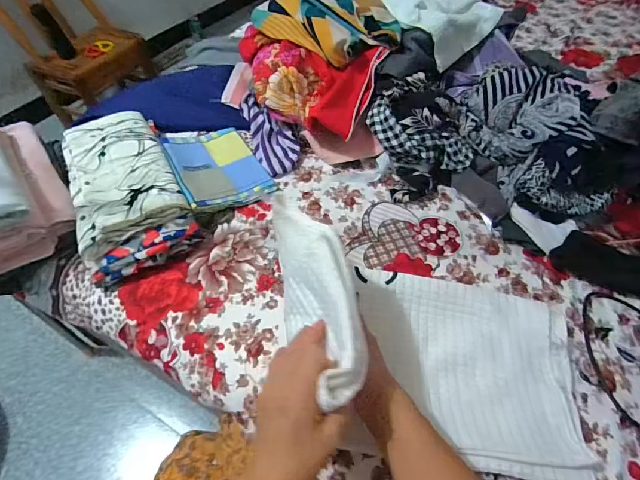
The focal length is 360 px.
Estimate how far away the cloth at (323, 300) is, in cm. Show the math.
Opposite edges: (285, 194), (330, 412)
True size ≈ 24.7 cm
Apparent size = √((330 - 285)² + (412 - 194)²) = 223 px
Depth = focal length × true size / apparent size = 360 × 24.7 / 223 = 39.9 cm
